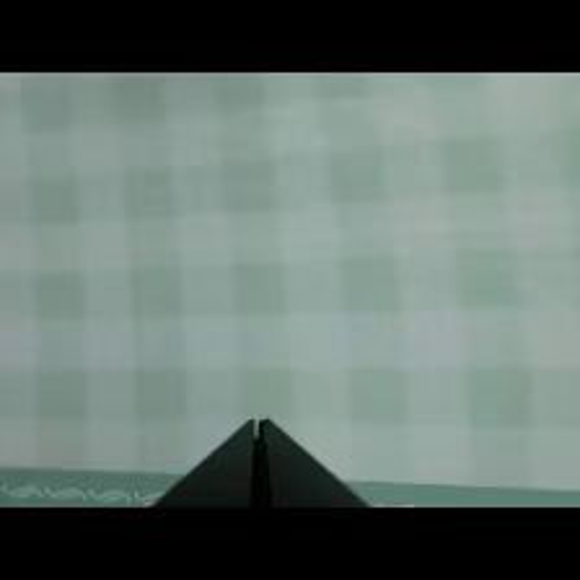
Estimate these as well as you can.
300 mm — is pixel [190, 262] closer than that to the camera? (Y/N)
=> N.
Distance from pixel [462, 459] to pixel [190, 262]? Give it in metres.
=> 0.241 m.
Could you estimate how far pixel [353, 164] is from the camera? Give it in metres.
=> 0.435 m.
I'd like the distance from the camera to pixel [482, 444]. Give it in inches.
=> 15.8 in.
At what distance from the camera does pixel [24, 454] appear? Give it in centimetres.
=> 46.6 cm.
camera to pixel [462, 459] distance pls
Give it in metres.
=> 0.404 m.
